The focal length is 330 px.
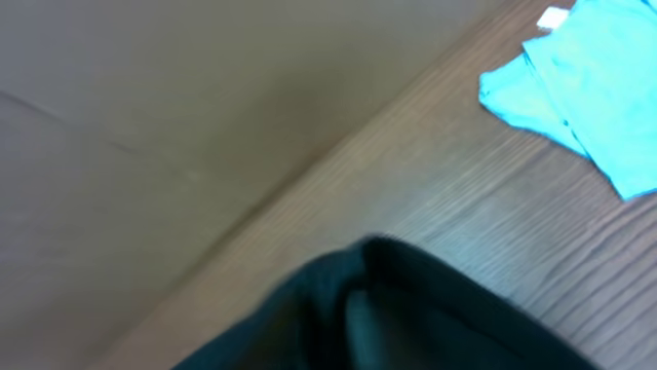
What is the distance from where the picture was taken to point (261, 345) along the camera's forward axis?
0.06 metres

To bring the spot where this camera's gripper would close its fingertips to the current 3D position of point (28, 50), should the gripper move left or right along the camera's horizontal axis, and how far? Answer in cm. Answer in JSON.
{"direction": "left", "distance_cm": 18.6}

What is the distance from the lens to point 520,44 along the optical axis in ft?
1.25

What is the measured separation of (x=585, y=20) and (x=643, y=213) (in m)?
0.21

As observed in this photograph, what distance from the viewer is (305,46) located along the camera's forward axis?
31.2 centimetres

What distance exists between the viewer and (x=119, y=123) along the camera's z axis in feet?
0.88

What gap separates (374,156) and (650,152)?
25.7 cm

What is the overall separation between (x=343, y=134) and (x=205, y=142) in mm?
177

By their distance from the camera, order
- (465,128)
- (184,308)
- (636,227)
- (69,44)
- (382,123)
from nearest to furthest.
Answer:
(69,44) < (636,227) < (465,128) < (382,123) < (184,308)

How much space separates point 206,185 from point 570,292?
365 millimetres

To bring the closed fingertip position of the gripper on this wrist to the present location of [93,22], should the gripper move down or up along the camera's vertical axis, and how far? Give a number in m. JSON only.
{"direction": "up", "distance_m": 0.140}

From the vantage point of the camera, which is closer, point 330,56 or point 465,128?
point 330,56

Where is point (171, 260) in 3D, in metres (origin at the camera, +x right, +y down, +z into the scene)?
(-0.198, 0.099, 0.427)

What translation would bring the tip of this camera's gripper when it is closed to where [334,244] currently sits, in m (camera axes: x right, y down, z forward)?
(0.010, 0.037, 0.301)

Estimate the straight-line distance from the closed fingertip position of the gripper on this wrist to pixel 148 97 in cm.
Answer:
24.7

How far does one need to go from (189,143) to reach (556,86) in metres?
0.38

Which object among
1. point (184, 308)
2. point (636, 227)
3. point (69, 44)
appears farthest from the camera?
point (184, 308)

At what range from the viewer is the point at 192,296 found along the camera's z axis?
459 millimetres

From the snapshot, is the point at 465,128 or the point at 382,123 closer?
the point at 465,128

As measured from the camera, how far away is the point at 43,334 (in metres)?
0.40

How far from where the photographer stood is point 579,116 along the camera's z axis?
32.5 centimetres

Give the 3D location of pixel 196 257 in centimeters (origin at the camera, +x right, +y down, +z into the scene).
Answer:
(-17.6, 10.1, 45.3)

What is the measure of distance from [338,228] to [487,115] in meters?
0.21

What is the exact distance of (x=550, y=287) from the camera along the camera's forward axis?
0.960 feet

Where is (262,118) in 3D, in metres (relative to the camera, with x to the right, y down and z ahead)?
(-0.065, -0.067, 0.344)

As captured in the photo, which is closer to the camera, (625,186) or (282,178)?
(625,186)

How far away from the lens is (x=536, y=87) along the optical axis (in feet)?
1.16
